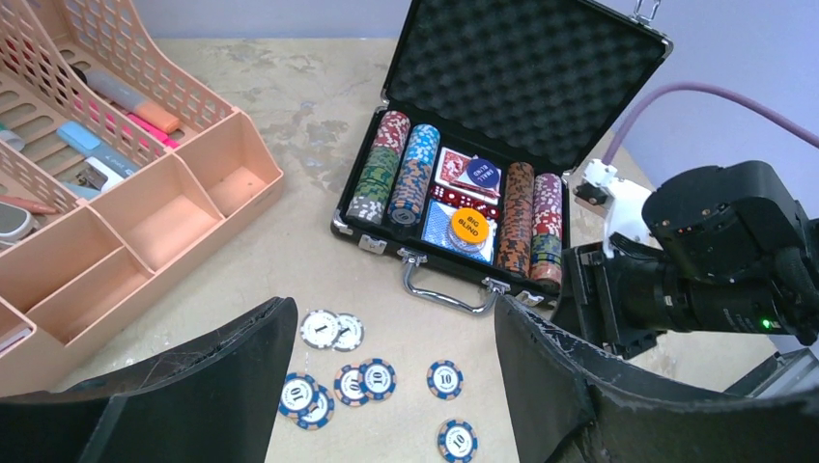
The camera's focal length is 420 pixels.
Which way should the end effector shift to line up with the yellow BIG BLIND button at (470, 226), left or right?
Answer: My answer: right.
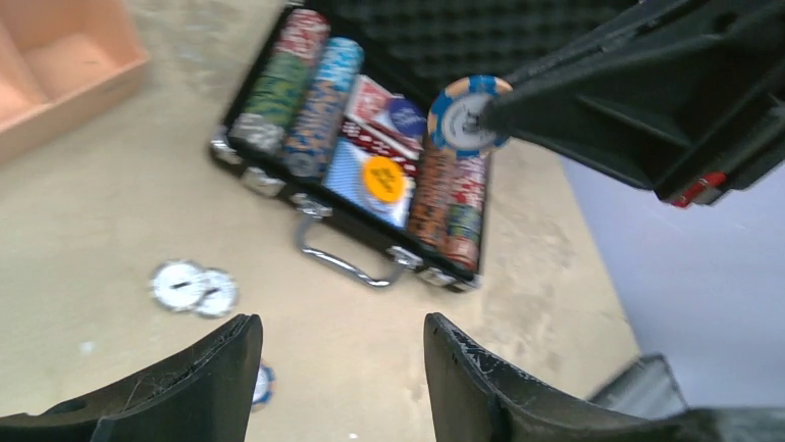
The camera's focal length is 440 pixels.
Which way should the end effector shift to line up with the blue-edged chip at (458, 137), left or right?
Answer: My answer: right.
